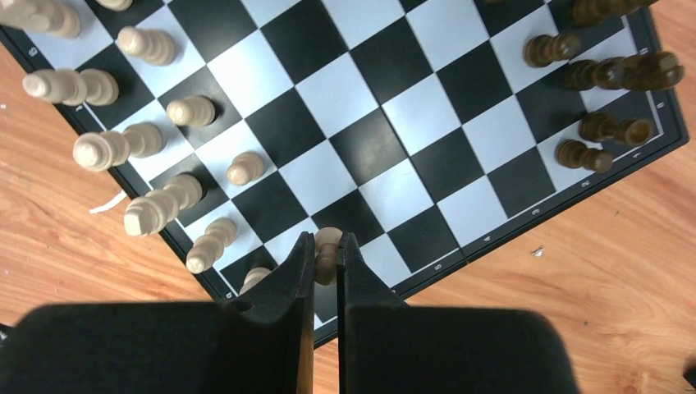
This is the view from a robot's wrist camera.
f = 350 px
Is the point at (x=574, y=194) nearer to the camera than the point at (x=175, y=361), or the other way round? Reply in plain English. -> The point at (x=175, y=361) is closer to the camera.
Say whether the point at (x=612, y=264) sits closer to the lens than the point at (x=325, y=207) does. -> no
the depth at the point at (x=61, y=126)? Roughly is fine. Reply in plain English. -> Around 196 mm.
I want to know how far the point at (x=175, y=361) is from the point at (x=61, y=126). Roughly is fine. Reply in plain English. -> 226 mm
camera to the point at (x=467, y=221) distance pls
Roughly is fine. Reply in plain English. -> Close to 204 mm.
Where along the depth axis is the point at (x=347, y=48), counting from the camera? Roughly is fine. Reply in plain English. -> 176 mm or so.
What is the direct line distance between the point at (x=467, y=221) and the point at (x=325, y=207)? Roughly is fine. Reply in plain English. -> Around 83 mm, point to point.
Estimate the true distance between the point at (x=347, y=48) and the point at (x=612, y=264). Roughly is fine. Reply in plain English. -> Looks like 224 mm.
